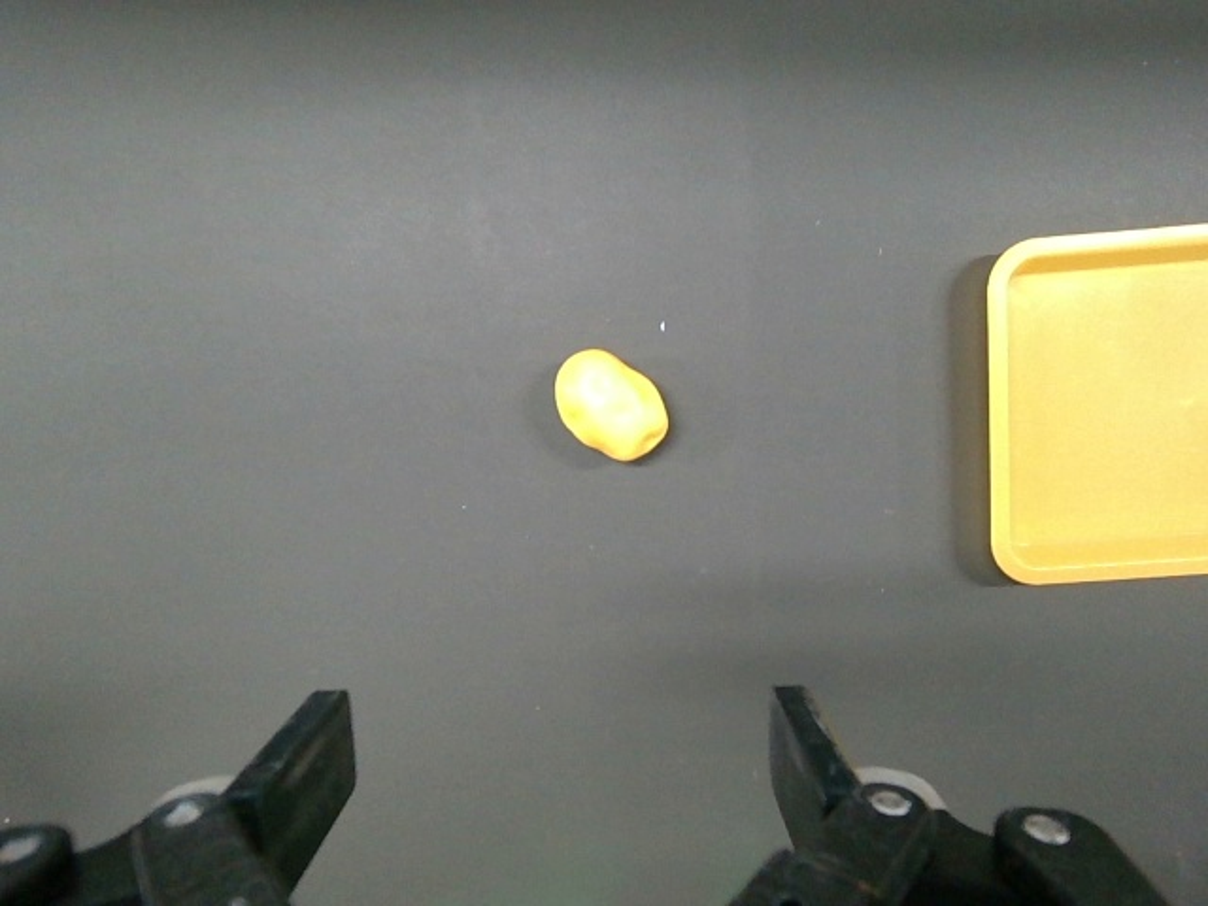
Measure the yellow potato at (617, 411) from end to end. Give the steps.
Actual span ~ 9.2 cm
Edges: (559, 373), (661, 441)
Span in the image = sqrt((661 - 559)**2 + (441 - 373)**2) = 123 px
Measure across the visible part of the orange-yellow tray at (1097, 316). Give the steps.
Actual span ~ 25.9 cm
Edges: (1097, 234), (1097, 578)
Span in the image = 578 - 234 = 344 px
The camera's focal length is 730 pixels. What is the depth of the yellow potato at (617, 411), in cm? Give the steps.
Depth = focal length * actual span / span in the image = 730 * 9.2 / 123 = 54.6 cm
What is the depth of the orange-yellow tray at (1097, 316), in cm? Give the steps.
Depth = focal length * actual span / span in the image = 730 * 25.9 / 344 = 55.0 cm
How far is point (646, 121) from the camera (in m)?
0.561
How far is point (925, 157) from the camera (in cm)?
55.7
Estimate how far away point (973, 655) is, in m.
0.602
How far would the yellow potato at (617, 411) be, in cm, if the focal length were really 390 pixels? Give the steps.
Depth = focal length * actual span / span in the image = 390 * 9.2 / 123 = 29.2 cm
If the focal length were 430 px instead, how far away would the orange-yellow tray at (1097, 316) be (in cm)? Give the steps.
Depth = focal length * actual span / span in the image = 430 * 25.9 / 344 = 32.4 cm
